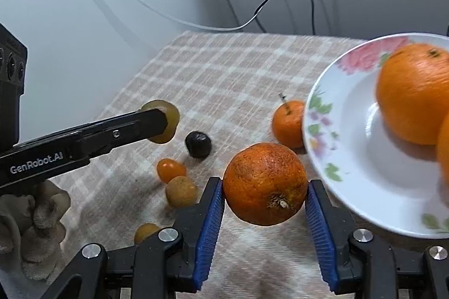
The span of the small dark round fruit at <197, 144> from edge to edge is 24 mm.
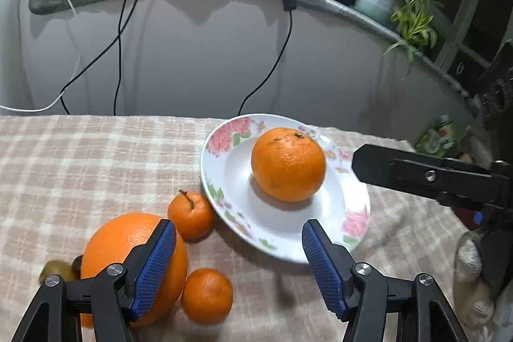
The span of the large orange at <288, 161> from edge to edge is 67 mm.
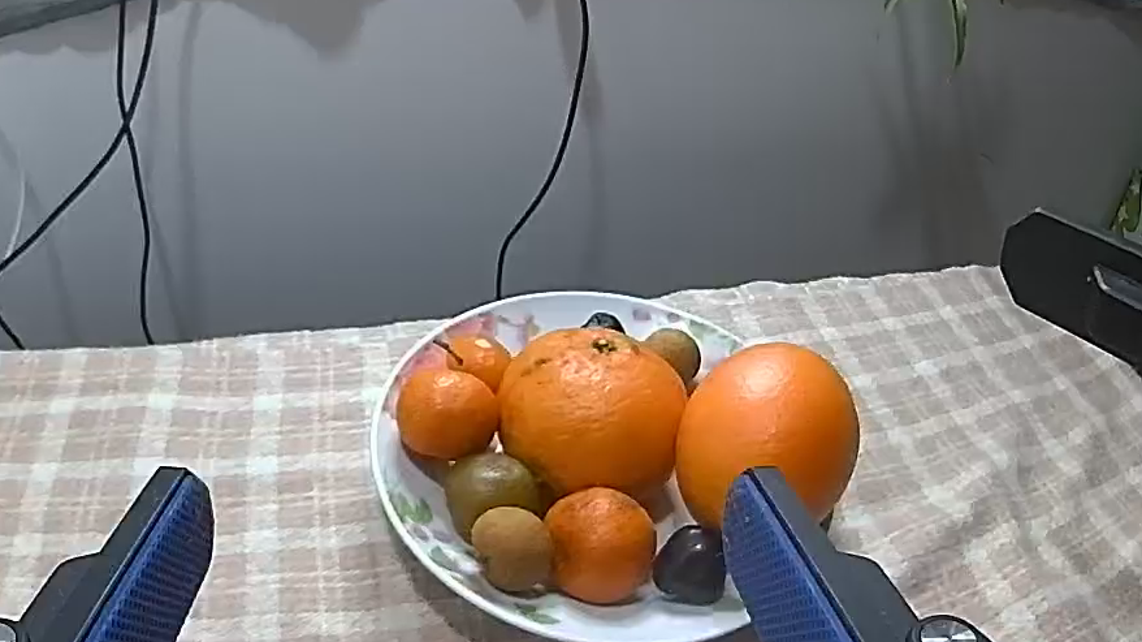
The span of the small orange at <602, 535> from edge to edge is 34 mm.
